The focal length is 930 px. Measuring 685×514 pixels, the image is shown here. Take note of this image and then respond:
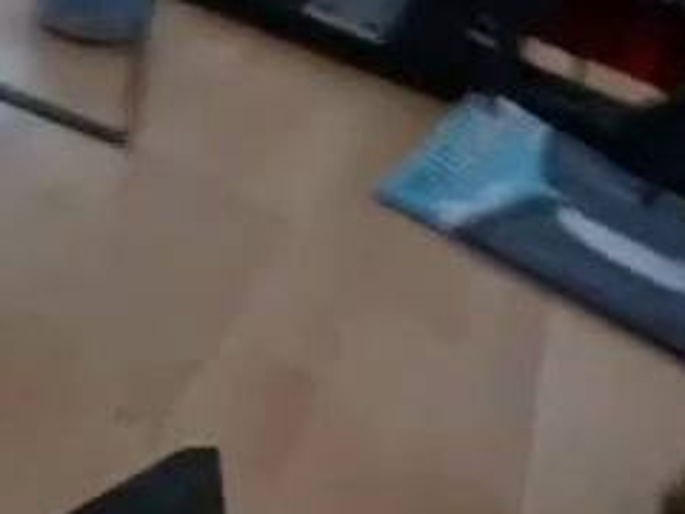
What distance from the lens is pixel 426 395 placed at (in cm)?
36.6

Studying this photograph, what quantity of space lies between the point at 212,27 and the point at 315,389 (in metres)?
0.31

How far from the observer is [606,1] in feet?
5.52

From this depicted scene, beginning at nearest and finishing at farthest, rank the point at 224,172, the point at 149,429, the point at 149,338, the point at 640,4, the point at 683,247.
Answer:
the point at 149,429, the point at 149,338, the point at 224,172, the point at 683,247, the point at 640,4

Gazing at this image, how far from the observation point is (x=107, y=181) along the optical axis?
429 mm

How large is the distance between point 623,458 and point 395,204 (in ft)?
0.58

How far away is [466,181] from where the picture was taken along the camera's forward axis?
501 mm

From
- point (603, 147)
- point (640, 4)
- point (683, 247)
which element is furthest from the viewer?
point (640, 4)

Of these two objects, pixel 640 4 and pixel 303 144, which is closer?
pixel 303 144

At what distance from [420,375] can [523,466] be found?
57 mm

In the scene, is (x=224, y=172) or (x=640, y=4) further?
(x=640, y=4)

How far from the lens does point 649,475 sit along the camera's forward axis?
36.2 cm

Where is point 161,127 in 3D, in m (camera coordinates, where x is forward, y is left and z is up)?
(0.480, 0.090, 0.064)

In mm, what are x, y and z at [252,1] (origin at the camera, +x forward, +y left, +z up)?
(603, 55, 160)

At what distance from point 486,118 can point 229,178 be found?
17.9cm

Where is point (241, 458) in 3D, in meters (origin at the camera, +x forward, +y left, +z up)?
(0.315, 0.034, -0.069)

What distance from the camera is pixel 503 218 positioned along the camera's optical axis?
483 millimetres

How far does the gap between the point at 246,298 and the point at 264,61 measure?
232mm

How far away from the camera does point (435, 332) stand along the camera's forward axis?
1.315 feet

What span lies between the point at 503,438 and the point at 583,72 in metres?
0.42

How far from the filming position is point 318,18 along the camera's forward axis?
0.60 metres

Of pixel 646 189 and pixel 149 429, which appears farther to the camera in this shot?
pixel 646 189

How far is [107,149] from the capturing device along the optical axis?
449 millimetres
